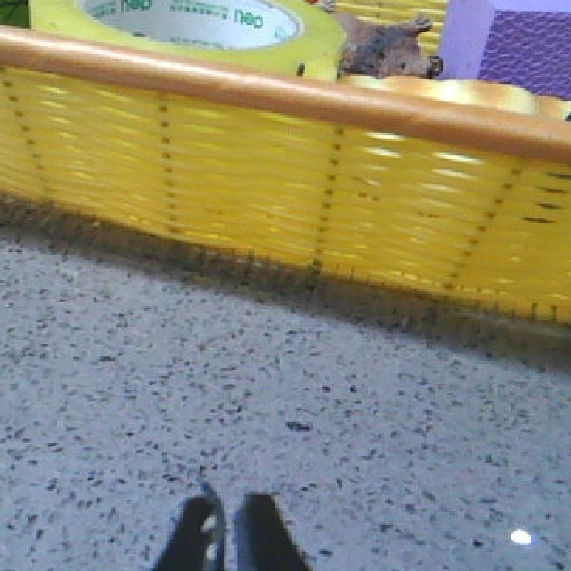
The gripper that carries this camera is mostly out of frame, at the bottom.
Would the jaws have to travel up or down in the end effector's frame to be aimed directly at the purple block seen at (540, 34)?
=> up
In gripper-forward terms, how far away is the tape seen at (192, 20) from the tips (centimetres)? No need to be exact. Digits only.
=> 24
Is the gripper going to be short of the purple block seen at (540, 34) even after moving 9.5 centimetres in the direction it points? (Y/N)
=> Y
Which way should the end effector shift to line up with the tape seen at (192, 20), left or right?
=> left
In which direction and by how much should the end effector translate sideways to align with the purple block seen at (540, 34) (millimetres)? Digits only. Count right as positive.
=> +127
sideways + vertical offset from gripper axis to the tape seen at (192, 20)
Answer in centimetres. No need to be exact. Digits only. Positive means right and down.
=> (-1, -8)
